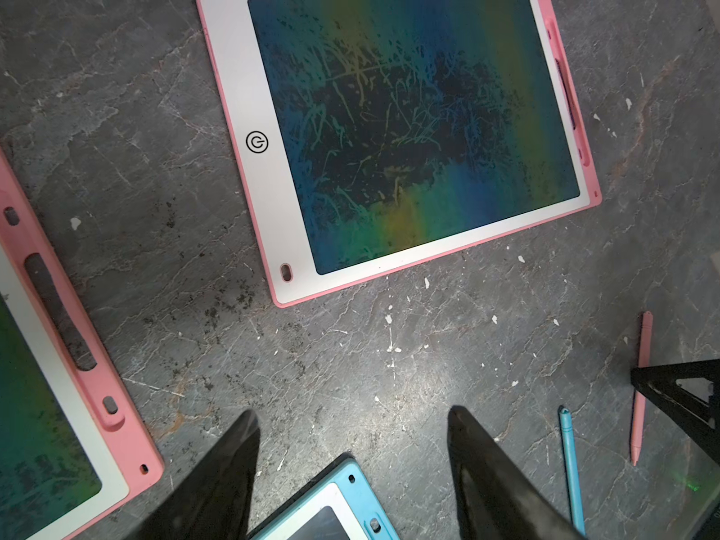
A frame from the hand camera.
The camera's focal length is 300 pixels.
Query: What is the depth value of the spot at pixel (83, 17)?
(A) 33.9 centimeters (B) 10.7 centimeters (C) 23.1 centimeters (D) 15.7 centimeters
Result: D
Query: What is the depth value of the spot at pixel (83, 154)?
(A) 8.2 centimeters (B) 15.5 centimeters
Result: B
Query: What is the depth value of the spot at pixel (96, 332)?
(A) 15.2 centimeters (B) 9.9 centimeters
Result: A
